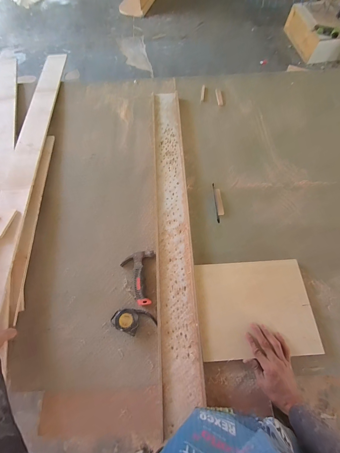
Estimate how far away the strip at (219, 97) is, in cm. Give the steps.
Opposite edges: (217, 88), (221, 106)
Actual span across the view ~ 8.2 cm
Span in pixels = sqrt((221 - 217)**2 + (106 - 88)**2) = 18 px
Focal length ~ 210 px
Depth = focal length * actual span / span in pixels = 210 * 8.2 / 18 = 95.7 cm
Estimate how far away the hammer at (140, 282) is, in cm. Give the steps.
Opposite edges: (143, 251), (138, 305)
Actual span across the view ~ 16.6 cm
Span in pixels = sqrt((143 - 138)**2 + (305 - 251)**2) = 54 px
Depth = focal length * actual span / span in pixels = 210 * 16.6 / 54 = 64.6 cm
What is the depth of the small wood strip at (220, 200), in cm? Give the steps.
Opposite edges: (216, 188), (221, 216)
Actual span across the view ~ 10.1 cm
Span in pixels = sqrt((221 - 216)**2 + (216 - 188)**2) = 28 px
Depth = focal length * actual span / span in pixels = 210 * 10.1 / 28 = 75.8 cm
